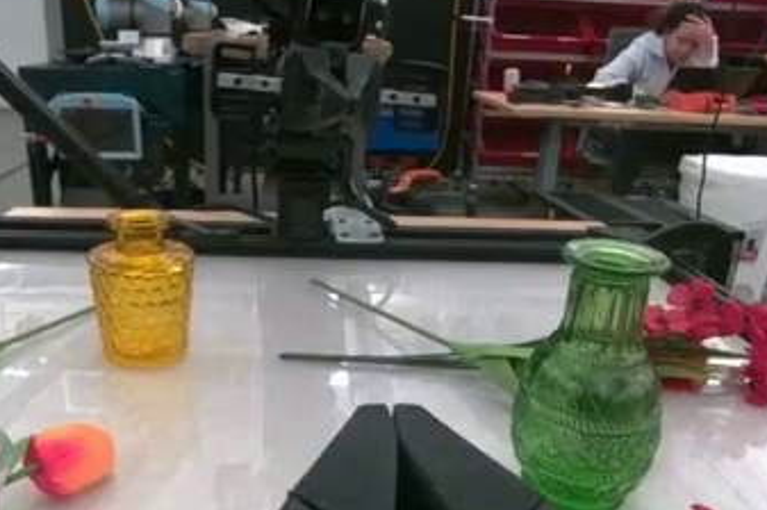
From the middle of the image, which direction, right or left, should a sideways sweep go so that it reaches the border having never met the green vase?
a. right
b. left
b
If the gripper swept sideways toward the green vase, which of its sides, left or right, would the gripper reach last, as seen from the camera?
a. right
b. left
a
